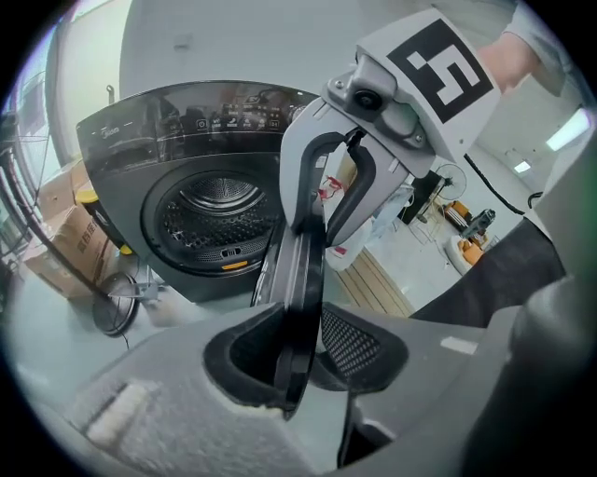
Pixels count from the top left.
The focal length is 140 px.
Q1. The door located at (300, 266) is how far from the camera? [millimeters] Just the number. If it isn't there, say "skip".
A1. 120

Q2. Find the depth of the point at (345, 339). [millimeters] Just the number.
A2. 72

